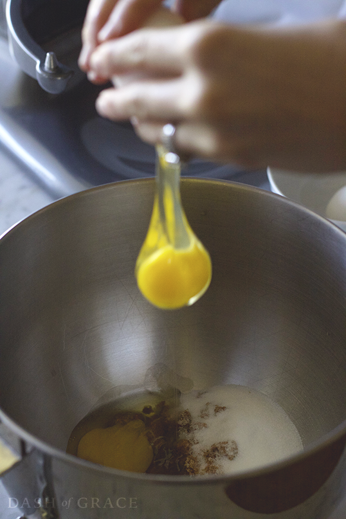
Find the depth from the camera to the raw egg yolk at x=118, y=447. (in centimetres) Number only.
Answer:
49.7
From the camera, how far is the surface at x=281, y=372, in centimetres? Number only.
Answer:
53.6
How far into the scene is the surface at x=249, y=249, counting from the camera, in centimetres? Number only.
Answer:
53.5
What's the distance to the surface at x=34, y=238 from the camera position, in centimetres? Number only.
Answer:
49.8
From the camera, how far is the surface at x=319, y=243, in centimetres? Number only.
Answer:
49.5
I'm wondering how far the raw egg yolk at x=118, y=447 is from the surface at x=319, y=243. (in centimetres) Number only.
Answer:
18.3
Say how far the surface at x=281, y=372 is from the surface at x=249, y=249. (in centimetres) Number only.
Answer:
8.8
